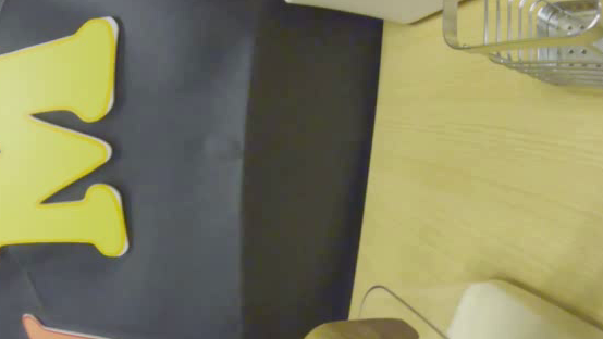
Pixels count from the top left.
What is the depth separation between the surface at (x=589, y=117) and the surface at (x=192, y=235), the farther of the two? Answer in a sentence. The distance from the camera to the surface at (x=192, y=235) minus the distance to the surface at (x=589, y=117) comes out to 274 millimetres.
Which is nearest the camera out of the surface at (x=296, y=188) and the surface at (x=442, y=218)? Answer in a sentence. Comparing the surface at (x=296, y=188) with the surface at (x=442, y=218), the nearer to the camera is the surface at (x=442, y=218).
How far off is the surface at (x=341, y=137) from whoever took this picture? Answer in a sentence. From the look of it, the surface at (x=341, y=137) is 487 millimetres from the camera.
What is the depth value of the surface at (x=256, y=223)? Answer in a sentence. The estimated depth of the surface at (x=256, y=223) from the camera is 476 millimetres.
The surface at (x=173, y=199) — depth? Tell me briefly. The surface at (x=173, y=199) sits 446 millimetres from the camera.
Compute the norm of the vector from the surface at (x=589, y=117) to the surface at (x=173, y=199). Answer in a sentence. The distance separating the surface at (x=589, y=117) and the surface at (x=173, y=199) is roughly 449 millimetres.
